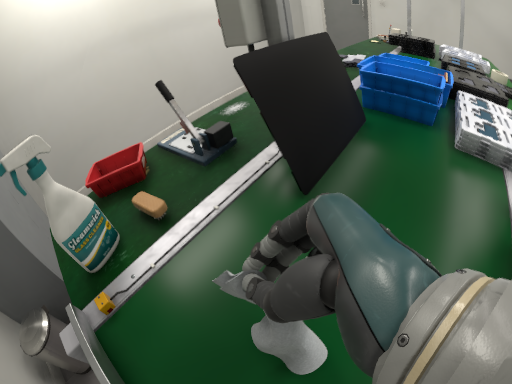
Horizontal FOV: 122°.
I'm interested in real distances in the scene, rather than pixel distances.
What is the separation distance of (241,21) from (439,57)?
6.099 feet

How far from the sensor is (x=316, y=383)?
0.209 m

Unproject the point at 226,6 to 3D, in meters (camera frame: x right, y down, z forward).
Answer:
(-0.058, -0.363, 0.370)

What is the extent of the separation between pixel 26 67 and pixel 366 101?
2.386m

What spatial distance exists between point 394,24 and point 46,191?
4349mm

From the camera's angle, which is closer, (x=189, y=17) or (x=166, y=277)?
(x=166, y=277)

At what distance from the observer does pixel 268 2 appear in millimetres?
372

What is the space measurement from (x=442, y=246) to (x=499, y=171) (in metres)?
0.345

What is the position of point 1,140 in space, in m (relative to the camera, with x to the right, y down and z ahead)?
(-2.113, -0.428, 1.146)

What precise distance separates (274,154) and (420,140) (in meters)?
0.389

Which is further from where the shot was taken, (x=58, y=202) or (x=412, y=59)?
(x=412, y=59)

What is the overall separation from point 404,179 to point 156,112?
8.157 feet

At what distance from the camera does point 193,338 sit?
0.273 metres

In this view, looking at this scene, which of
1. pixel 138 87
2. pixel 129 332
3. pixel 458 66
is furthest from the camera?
pixel 138 87

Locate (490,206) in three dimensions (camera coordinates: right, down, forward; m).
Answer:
(0.474, 0.029, 0.319)

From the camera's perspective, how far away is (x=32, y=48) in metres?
1.088

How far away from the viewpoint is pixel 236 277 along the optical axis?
183 millimetres

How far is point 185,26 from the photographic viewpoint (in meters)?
2.138

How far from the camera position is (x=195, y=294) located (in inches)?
12.79

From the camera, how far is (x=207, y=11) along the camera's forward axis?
224.0cm

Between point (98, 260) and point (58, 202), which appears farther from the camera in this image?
point (98, 260)

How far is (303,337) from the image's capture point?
0.604 ft

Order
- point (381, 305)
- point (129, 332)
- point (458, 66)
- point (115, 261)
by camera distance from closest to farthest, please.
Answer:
point (381, 305)
point (129, 332)
point (115, 261)
point (458, 66)
